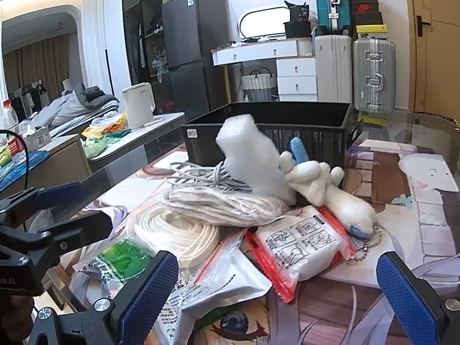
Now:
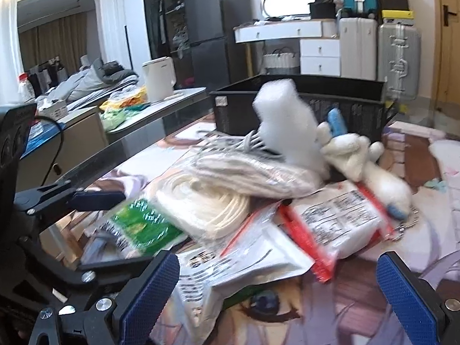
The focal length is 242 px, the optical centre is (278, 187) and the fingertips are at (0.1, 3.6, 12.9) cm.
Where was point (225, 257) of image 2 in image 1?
[197, 283]
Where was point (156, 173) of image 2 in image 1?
[135, 204]
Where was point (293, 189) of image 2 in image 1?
[255, 218]
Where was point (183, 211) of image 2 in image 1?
[159, 243]
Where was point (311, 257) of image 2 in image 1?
[275, 280]
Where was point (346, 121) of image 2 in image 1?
[307, 149]
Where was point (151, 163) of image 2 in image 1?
[131, 194]
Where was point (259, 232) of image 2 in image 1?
[227, 259]
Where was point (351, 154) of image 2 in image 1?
[312, 181]
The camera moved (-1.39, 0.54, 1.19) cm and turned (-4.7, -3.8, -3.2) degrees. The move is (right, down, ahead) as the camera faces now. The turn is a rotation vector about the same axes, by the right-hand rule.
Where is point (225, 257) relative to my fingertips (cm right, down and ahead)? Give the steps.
In image 1: (197, 283)
Lens distortion: too large to triangulate
Depth ≈ 12.7 cm
Right of the camera ≈ -2.9 cm
Down from the camera ≈ 3.9 cm
From the fingertips = (right, down, depth) − fingertips = (-2.9, 3.9, 12.7) − (0.1, 3.6, 12.9) = (-3.0, 0.3, -0.2) cm
Between the fingers? maybe
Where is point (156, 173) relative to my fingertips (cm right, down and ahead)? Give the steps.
In image 1: (135, 204)
Lens distortion: too large to triangulate
Depth ≈ 24.2 cm
Right of the camera ≈ -13.5 cm
Down from the camera ≈ -1.5 cm
From the fingertips = (right, down, depth) − fingertips = (-13.5, -1.5, 24.2) − (0.1, 3.6, 12.9) = (-13.6, -5.1, 11.3) cm
Between the fingers? no
